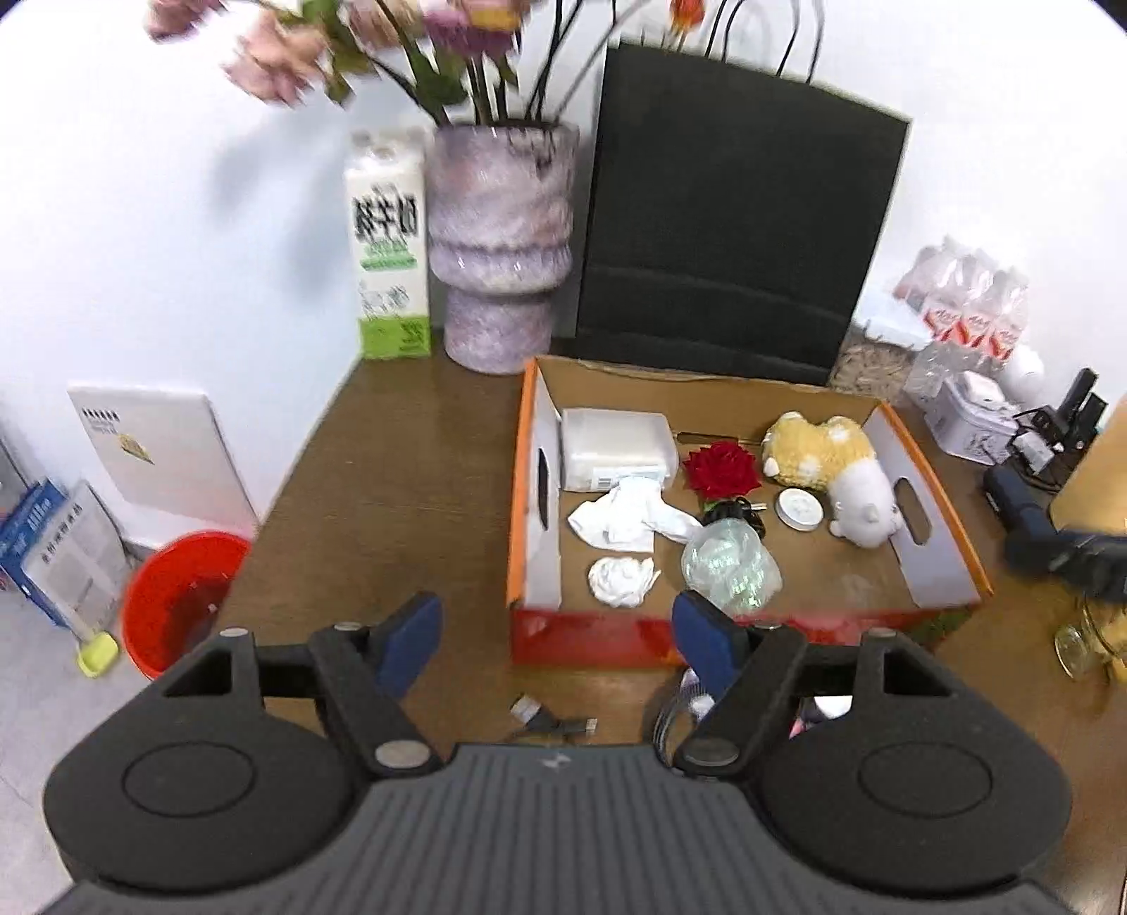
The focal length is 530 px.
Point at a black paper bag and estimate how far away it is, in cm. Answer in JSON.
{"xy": [733, 233], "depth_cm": 39.0}
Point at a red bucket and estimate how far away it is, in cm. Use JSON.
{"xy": [179, 599], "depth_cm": 85.2}
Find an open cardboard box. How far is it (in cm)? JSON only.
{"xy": [937, 564], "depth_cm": 32.4}
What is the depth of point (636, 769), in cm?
5.6
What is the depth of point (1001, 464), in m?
0.457
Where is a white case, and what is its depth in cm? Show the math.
Location: (613, 451)
Edge pixels: (562, 450), (677, 450)
Size in the image = 677 − 562 = 115 px
True size ≈ 8.6 cm
Distance = focal length × true size ÷ size in the image = 530 × 8.6 ÷ 115 = 39.6 cm
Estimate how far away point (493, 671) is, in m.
0.293
